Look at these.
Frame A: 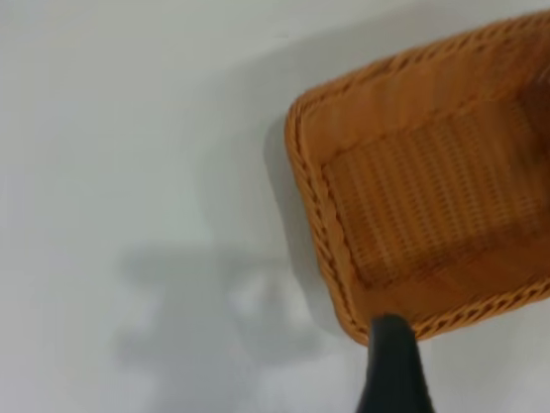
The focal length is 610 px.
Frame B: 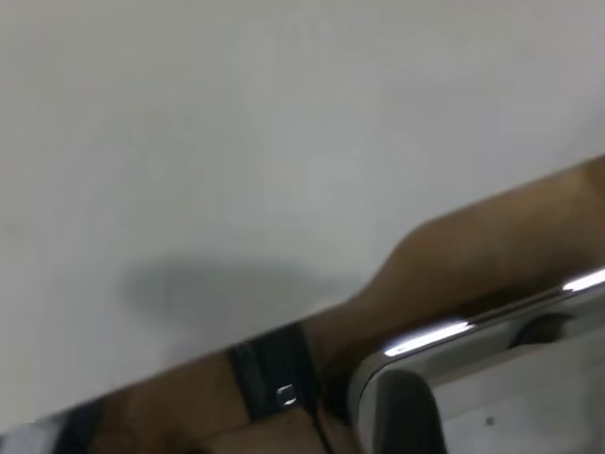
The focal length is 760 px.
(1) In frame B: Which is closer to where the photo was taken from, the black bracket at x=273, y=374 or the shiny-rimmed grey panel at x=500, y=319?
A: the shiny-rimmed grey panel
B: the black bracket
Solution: A: the shiny-rimmed grey panel
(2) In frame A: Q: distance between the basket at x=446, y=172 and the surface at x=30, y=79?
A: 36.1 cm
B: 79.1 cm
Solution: A: 36.1 cm
